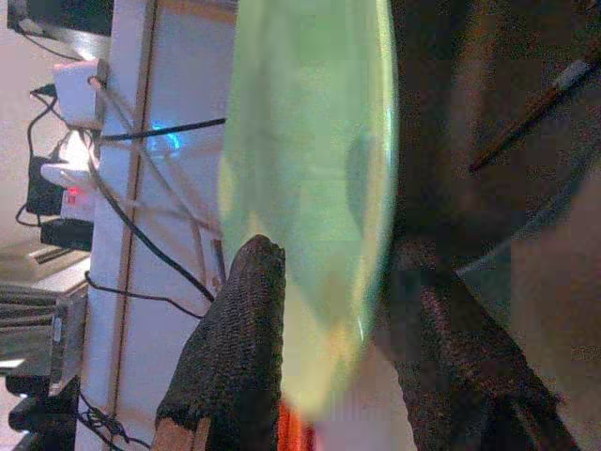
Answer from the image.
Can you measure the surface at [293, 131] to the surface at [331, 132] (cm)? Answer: 3
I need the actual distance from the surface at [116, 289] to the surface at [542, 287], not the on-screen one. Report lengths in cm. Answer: 47
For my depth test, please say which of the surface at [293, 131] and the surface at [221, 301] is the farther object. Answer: surface at [293, 131]
